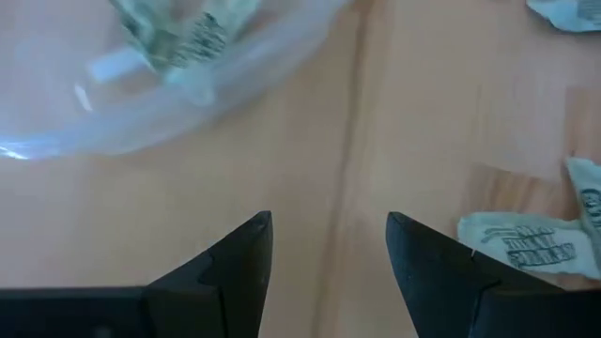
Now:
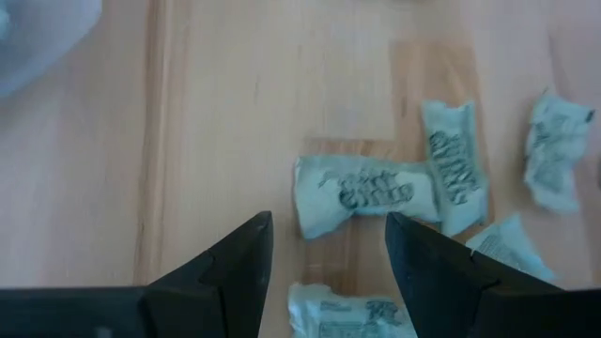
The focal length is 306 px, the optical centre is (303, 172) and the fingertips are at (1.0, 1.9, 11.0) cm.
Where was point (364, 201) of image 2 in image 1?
[530, 259]
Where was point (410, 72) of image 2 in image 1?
[584, 125]
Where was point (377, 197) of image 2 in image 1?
[541, 256]
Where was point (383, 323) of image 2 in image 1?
out of view
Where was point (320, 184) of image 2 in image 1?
[484, 241]
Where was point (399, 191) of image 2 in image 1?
[561, 249]
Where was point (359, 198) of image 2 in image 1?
[525, 256]
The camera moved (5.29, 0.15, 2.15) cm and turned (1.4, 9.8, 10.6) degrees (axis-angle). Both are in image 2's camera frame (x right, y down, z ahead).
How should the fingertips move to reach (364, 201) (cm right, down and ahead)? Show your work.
In image 1: (530, 259)
Lens distortion: small
Corrected for the turn = (530, 259) rotated by (-1.4, -9.8, -10.6) degrees = (470, 223)
Shift in x = 470 - 364 = 106 px
Pixels from centre = 470 - 303 = 167 px
Depth = (focal length * move right - pixels from centre * move ahead) / shift = (306 * 5.29 - 167 * 2.15) / 106 = (1618.74 - 359.05) / 106 = 1259.69 / 106 = 11.9 cm
Right of the camera = (x - centre x) * depth / focal length = (364 - 303) * 11.9 / 306 = 2.4 cm
Down from the camera = (y - centre y) * depth / focal length = (201 - 172) * 11.9 / 306 = 1.1 cm
From the fingertips = (right, down, depth) - fingertips = (2.4, 1.1, 11.9) - (1.0, 1.9, 11.0) = (1.4, -0.8, 0.9) cm
Between the fingers? maybe
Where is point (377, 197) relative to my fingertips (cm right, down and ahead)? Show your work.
In image 1: (541, 256)
Lens distortion: small
Corrected for the turn = (541, 256) rotated by (-1.4, -9.8, -10.6) degrees = (478, 218)
Shift in x = 478 - 377 = 101 px
Pixels from centre = 478 - 303 = 175 px
Depth = (focal length * move right - pixels from centre * move ahead) / shift = (306 * 5.29 - 175 * 2.15) / 101 = (1618.74 - 376.25) / 101 = 1242.49 / 101 = 12.3 cm
Right of the camera = (x - centre x) * depth / focal length = (377 - 303) * 12.3 / 306 = 3.0 cm
Down from the camera = (y - centre y) * depth / focal length = (197 - 172) * 12.3 / 306 = 1.0 cm
From the fingertips = (right, down, depth) - fingertips = (3.0, 1.0, 12.3) - (1.0, 1.9, 11.0) = (2.0, -0.9, 1.3) cm
Between the fingers? no
